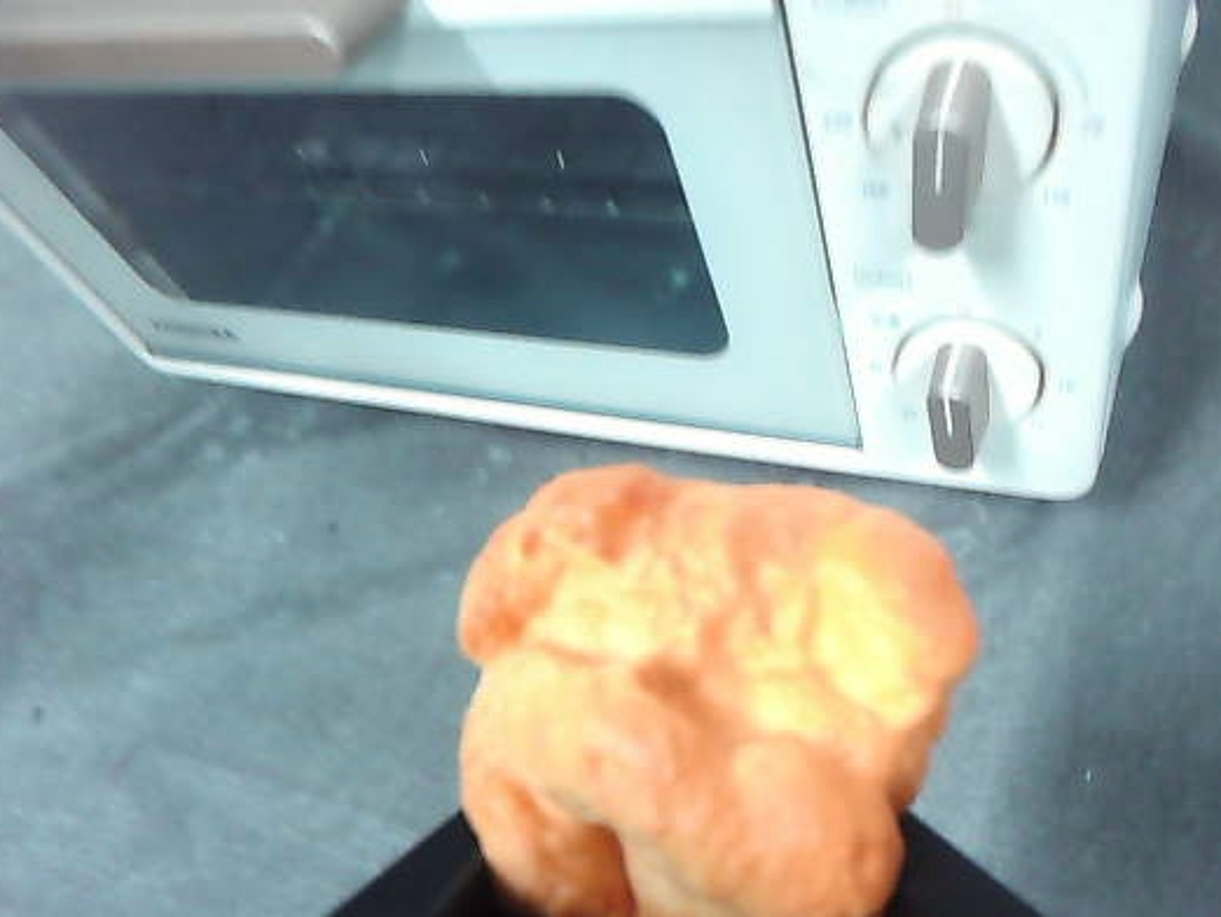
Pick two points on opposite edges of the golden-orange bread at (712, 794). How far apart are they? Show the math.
Actual size ≈ 4.1 cm
Edges: (461, 794), (915, 794)
Size in the image = 915 − 461 = 454 px
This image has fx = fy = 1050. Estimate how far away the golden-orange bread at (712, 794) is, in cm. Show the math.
Depth = focal length × actual size ÷ size in the image = 1050 × 4.1 ÷ 454 = 9.5 cm
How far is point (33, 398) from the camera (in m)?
0.479
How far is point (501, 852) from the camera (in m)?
0.094
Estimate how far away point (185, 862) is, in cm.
33.7
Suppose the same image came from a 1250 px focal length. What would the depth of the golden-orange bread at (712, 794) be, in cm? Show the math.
Depth = focal length × actual size ÷ size in the image = 1250 × 4.1 ÷ 454 = 11.3 cm
